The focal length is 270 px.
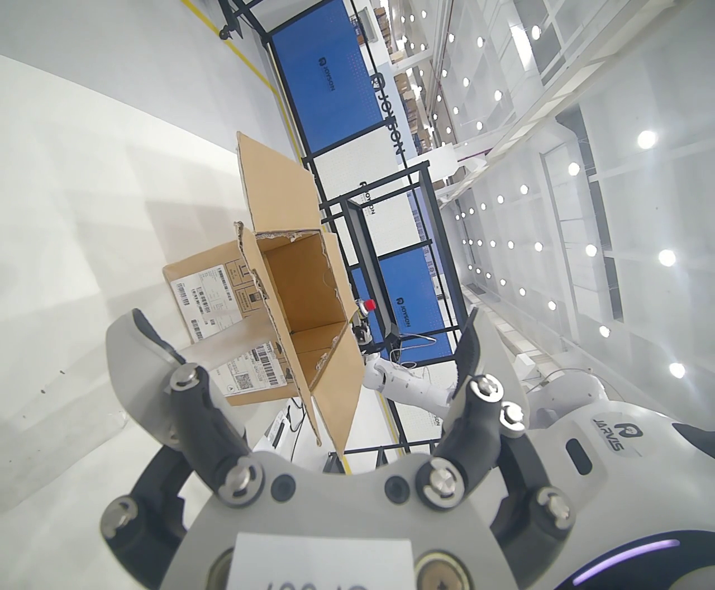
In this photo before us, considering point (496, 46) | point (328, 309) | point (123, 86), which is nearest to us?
point (328, 309)

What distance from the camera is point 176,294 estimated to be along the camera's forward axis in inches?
14.99

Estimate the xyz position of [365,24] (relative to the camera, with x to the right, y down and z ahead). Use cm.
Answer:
(27.5, -323.6, 294.8)

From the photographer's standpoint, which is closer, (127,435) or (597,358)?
(127,435)

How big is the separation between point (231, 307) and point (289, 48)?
13.112 ft

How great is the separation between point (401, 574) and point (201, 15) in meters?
3.09

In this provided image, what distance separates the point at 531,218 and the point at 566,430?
5.56 m

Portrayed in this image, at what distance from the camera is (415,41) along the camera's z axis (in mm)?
4349

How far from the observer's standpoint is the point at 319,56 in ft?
9.66

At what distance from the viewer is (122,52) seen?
1135 millimetres

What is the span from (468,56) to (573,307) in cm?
457.4

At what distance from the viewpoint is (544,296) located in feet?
16.21

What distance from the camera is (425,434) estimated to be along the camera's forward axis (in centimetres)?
360.0

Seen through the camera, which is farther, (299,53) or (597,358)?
(597,358)

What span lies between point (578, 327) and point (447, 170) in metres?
3.50

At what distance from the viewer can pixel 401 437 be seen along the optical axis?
3692 mm

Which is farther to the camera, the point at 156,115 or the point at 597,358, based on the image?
the point at 597,358

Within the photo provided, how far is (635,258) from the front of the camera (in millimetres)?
3279

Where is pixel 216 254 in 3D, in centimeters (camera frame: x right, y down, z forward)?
(-16.4, -5.9, 34.7)

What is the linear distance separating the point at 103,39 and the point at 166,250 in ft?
4.95

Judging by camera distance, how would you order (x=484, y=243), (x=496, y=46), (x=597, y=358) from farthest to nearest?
(x=484, y=243)
(x=597, y=358)
(x=496, y=46)

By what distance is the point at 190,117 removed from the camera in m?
1.52

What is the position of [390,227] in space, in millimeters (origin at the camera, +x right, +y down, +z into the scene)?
(581, -872, 3206)
